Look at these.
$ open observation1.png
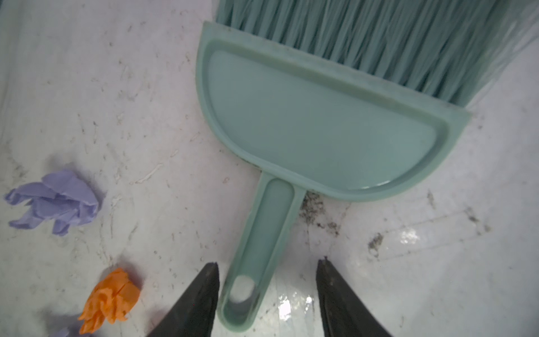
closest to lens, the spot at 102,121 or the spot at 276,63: the spot at 276,63
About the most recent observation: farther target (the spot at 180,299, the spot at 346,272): the spot at 346,272
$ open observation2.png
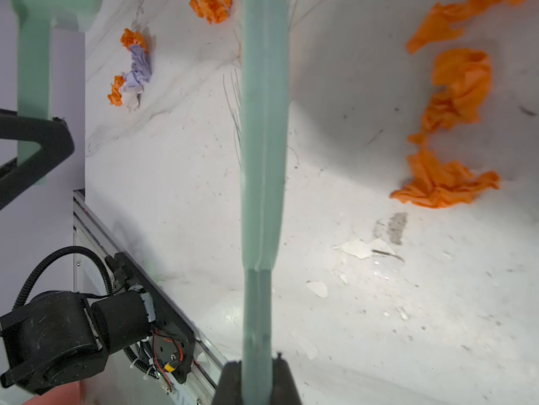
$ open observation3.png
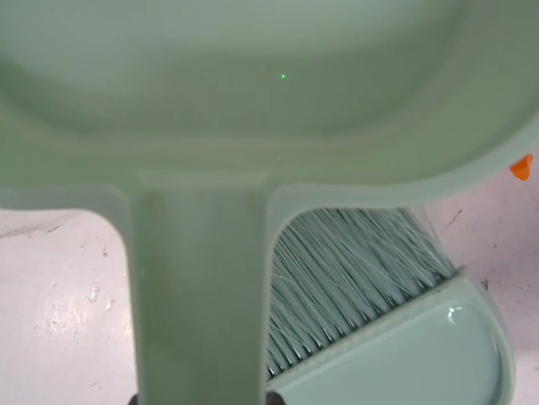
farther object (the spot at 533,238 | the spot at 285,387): the spot at 533,238
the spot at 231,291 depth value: 68 mm
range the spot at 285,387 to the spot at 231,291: 98 mm
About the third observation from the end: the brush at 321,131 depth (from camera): 88 mm
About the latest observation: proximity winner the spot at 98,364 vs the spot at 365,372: the spot at 365,372
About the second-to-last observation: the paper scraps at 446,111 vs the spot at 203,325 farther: the spot at 203,325
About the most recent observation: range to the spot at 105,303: 200 mm
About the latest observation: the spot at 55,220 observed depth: 186 mm
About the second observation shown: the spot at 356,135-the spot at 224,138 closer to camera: the spot at 356,135
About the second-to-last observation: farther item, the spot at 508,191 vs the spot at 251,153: the spot at 508,191
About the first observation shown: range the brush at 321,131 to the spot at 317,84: 20 mm
